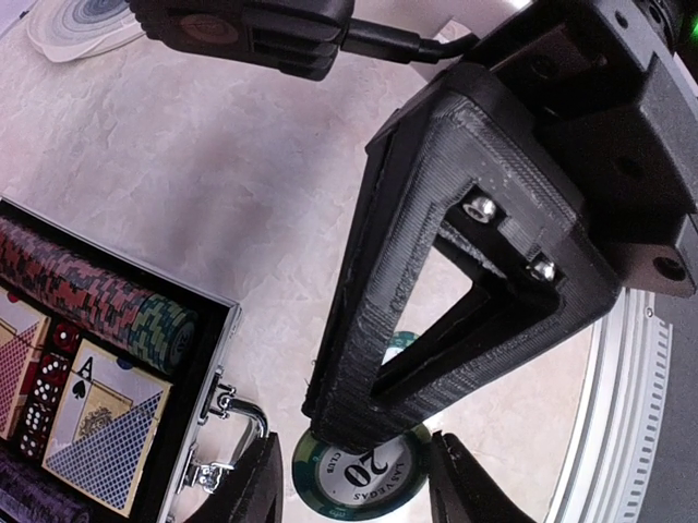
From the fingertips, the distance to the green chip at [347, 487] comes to 0.4 inches.
